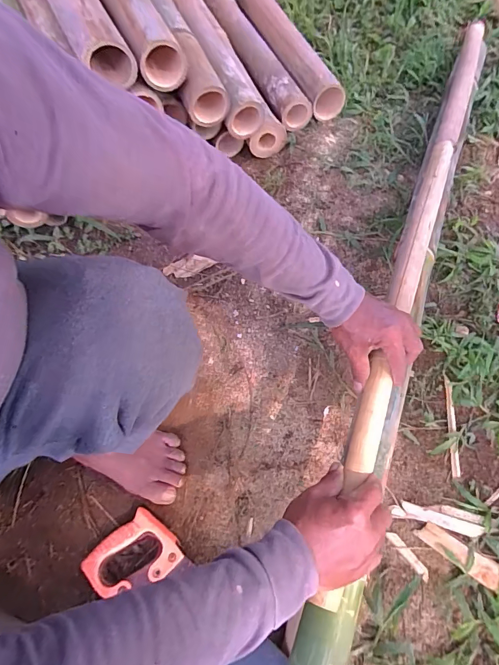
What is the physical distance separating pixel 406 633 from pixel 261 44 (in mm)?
1257

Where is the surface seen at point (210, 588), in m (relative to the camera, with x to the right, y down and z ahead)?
(-0.027, 0.205, 0.298)

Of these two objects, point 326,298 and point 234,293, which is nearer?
point 326,298

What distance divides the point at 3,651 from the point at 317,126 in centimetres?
98.8

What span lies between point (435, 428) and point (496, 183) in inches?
22.83

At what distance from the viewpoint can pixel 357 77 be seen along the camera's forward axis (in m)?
0.95

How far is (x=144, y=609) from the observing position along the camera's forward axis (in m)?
0.28

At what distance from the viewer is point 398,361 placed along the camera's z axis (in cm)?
43.5

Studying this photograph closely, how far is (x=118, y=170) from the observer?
28.0cm

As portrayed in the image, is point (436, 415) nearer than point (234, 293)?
Yes

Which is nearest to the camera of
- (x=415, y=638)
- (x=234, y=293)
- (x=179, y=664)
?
(x=179, y=664)

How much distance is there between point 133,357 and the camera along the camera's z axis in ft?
0.96

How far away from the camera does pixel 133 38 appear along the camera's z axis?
635 millimetres

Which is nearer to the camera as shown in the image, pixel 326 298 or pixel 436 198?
pixel 326 298

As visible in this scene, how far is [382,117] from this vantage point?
34.81 inches

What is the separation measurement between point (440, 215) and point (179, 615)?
681 mm

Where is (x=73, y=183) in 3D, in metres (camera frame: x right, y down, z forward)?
(-0.112, -0.097, 0.268)

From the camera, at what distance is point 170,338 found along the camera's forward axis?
1.035ft

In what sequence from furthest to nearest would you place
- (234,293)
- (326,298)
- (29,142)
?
1. (234,293)
2. (326,298)
3. (29,142)

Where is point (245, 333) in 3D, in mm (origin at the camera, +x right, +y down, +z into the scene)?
(2, 5, 711)

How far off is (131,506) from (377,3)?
56.35 inches

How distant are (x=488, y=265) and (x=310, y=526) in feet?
2.07

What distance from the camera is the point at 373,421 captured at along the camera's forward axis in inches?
17.18
